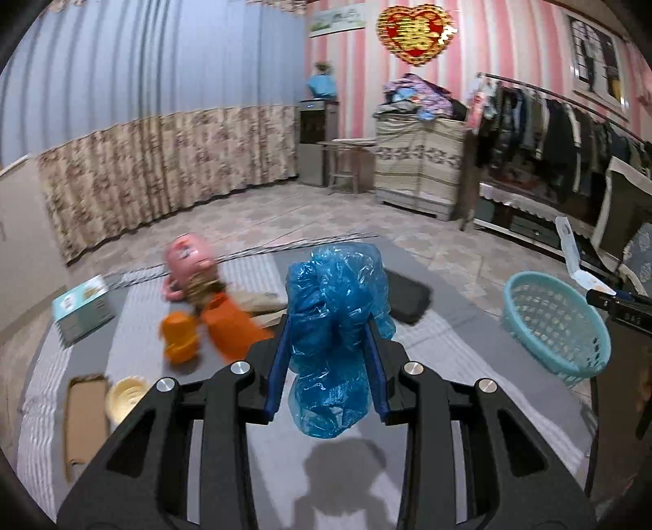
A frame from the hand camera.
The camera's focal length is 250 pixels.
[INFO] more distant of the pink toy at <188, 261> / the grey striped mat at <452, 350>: The pink toy
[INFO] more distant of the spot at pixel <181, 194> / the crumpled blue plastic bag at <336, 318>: The spot at pixel <181, 194>
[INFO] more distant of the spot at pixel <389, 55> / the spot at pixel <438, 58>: The spot at pixel <389, 55>
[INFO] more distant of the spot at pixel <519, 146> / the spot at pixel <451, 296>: The spot at pixel <519, 146>
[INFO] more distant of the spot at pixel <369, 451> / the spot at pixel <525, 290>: The spot at pixel <525, 290>
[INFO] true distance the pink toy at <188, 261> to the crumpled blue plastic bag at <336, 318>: 288 millimetres
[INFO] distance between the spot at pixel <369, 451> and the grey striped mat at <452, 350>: 157 millimetres
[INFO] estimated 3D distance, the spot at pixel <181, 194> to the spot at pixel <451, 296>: 2416 millimetres
